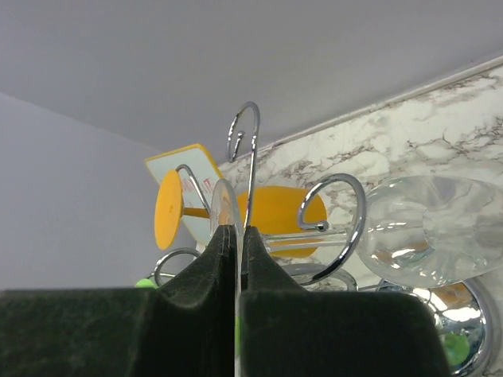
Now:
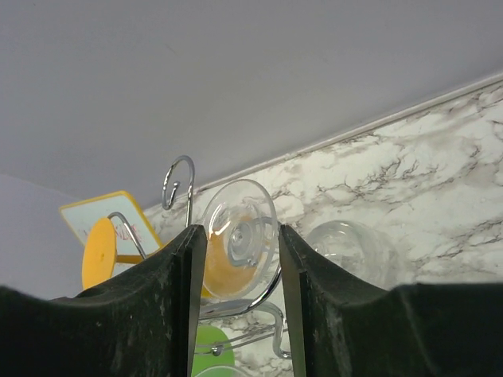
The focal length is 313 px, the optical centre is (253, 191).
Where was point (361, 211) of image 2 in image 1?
[462, 171]
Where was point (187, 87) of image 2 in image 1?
[261, 29]
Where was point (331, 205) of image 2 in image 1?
[423, 163]
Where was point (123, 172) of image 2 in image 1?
[200, 126]
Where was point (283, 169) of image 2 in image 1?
[367, 121]
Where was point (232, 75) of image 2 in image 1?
[311, 11]
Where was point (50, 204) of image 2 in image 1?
[138, 156]
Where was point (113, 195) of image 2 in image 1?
[189, 148]
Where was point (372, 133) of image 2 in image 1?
[488, 74]
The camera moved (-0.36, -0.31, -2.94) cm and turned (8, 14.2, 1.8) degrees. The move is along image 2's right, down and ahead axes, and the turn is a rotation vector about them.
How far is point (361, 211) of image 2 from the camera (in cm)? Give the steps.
Same point in image 1: (462, 171)
Lens distortion: small
With the camera's turn undone = (462, 171) rotated by (-8, -14.2, -1.8) degrees = (364, 210)
Parallax in x = 364 - 361 = 3 px, too small to triangulate
Estimated depth ≈ 50.6 cm
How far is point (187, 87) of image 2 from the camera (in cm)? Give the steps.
Same point in image 1: (261, 29)
Lens distortion: small
With the camera's turn undone = (261, 29) rotated by (-8, -14.2, -1.8) degrees = (180, 79)
Parallax in y = 79 - 87 = -8 px, too small to triangulate
Estimated depth ≈ 49.8 cm
